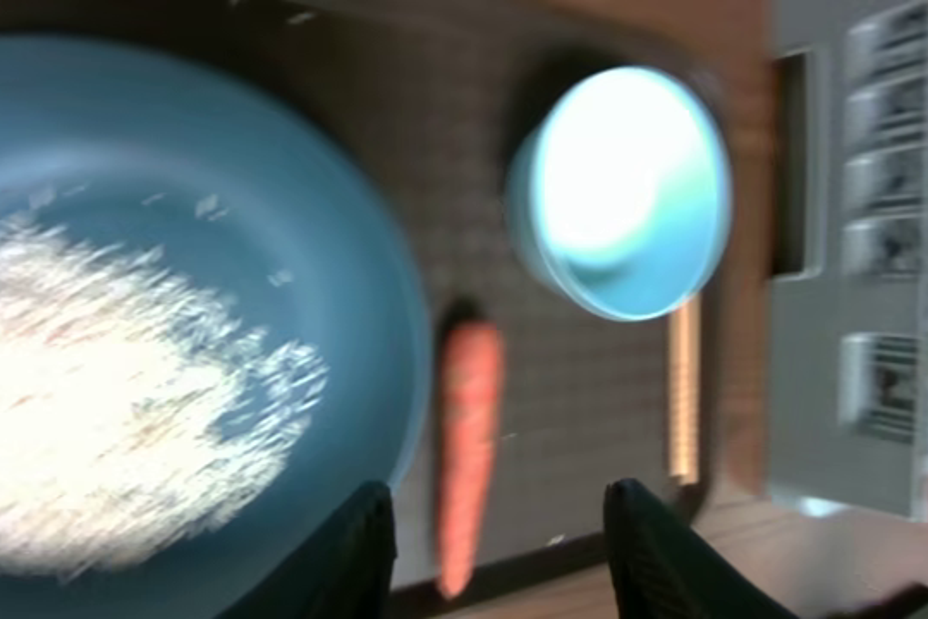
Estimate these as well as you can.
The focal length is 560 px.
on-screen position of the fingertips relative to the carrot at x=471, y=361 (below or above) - Below
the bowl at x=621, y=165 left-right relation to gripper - Right
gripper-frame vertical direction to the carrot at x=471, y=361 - Down
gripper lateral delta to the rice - Left by 0.139 meters
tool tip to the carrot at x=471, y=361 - 0.162 meters
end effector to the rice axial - 0.099 meters
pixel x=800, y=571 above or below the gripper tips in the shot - Below
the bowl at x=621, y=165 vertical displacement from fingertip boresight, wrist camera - Up by 0.008 meters
